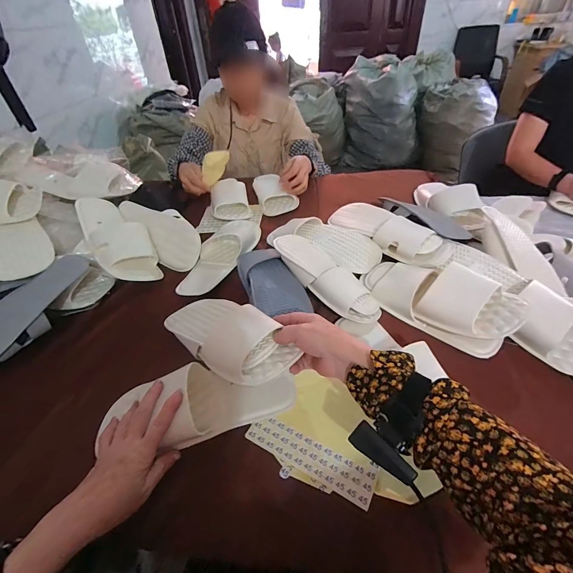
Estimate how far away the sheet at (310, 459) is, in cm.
38.2
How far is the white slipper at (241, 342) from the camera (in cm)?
45.7
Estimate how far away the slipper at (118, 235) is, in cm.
67.0
